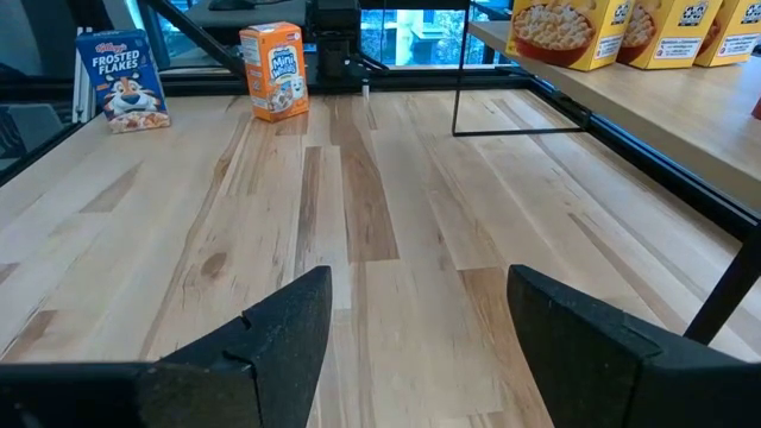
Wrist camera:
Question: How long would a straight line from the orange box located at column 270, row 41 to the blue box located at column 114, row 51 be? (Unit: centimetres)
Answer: Approximately 19.2 centimetres

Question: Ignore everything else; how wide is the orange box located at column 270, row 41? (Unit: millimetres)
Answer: Approximately 83 millimetres

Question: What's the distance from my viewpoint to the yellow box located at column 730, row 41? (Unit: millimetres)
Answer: Approximately 282 millimetres

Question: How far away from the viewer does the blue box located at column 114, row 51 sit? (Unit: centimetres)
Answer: Approximately 48.0 centimetres

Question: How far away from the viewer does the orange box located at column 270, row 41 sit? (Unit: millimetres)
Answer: Approximately 515 millimetres

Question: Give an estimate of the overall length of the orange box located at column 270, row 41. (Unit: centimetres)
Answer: Approximately 12.6 centimetres

